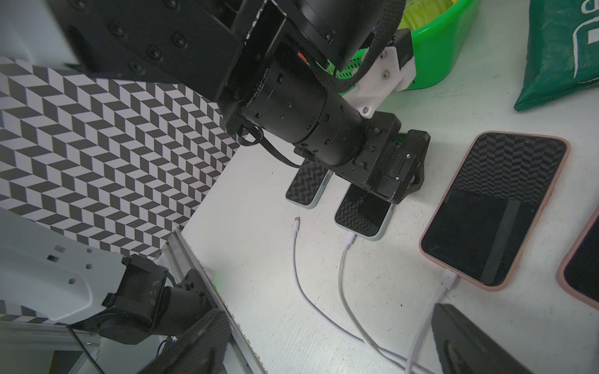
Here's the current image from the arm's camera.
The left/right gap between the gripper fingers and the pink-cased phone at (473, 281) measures 140 millimetres to the right.
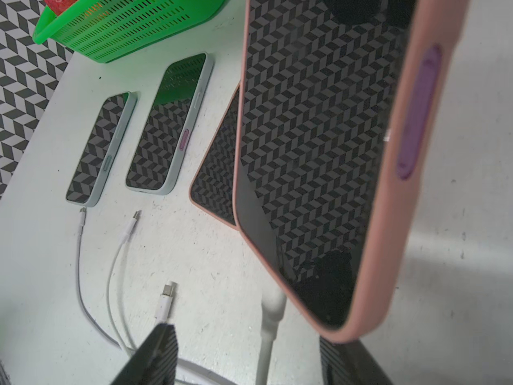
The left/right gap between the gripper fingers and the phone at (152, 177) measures 67 millimetres to the left.
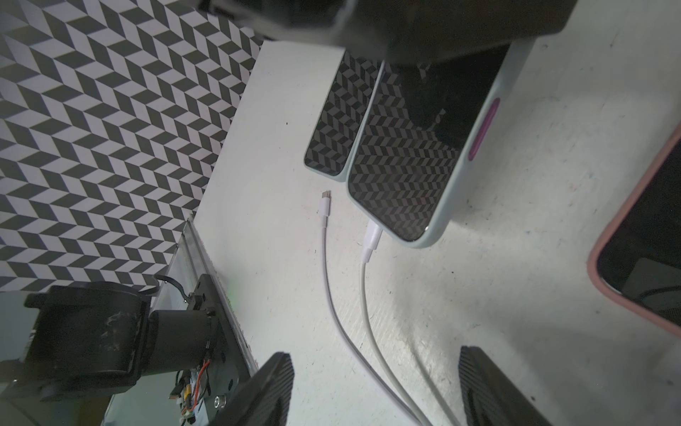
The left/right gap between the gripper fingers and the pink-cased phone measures 100 millimetres to the right.
